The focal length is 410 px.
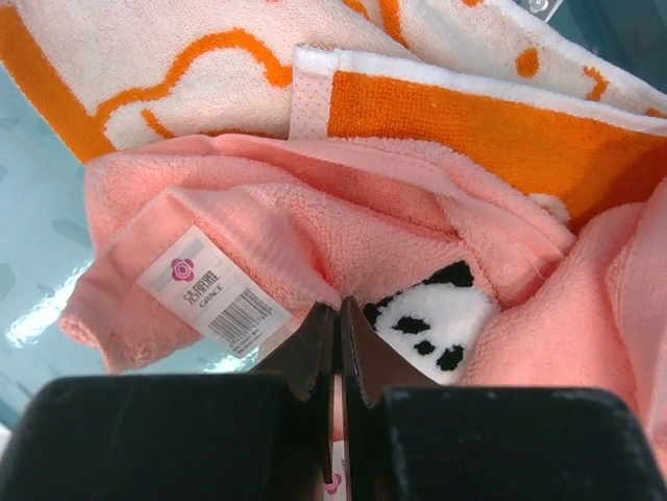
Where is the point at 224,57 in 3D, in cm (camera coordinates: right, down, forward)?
(-4.1, -6.9, 14.2)

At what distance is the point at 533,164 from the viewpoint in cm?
14.5

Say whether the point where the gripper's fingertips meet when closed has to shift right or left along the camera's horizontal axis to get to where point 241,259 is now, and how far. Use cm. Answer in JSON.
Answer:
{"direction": "left", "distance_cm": 3.1}

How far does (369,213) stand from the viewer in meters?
0.14

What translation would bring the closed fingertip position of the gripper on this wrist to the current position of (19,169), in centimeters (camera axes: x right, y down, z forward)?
(-13.4, -5.4, 2.0)

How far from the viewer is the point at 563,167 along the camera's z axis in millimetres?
147

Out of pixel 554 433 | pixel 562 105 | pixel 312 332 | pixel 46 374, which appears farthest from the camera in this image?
pixel 46 374

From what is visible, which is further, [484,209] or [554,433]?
[484,209]

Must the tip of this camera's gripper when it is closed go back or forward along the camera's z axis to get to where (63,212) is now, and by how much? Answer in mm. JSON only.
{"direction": "forward", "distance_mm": 26}

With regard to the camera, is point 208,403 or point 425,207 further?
point 425,207

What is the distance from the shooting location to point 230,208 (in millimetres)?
129

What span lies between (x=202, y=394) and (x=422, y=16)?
5.89 inches

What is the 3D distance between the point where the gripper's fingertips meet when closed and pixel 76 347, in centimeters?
13.6

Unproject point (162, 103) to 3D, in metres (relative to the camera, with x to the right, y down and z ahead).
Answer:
(-0.066, -0.056, 0.148)

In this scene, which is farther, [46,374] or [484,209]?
[46,374]

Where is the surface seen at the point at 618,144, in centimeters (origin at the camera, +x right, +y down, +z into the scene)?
(9.7, -3.9, 14.2)

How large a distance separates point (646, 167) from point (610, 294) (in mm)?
51

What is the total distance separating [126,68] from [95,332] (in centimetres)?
9.3

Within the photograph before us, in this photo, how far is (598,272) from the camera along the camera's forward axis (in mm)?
137

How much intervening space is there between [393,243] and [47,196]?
0.490 feet

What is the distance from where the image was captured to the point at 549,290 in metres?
0.14

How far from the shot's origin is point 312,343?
0.10 m

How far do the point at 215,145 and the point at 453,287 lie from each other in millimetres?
97

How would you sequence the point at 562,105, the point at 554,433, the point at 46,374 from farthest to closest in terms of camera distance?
the point at 46,374, the point at 562,105, the point at 554,433

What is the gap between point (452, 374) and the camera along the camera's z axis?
0.15m

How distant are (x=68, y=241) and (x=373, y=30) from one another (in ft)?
0.51

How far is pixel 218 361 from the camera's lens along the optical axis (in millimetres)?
199
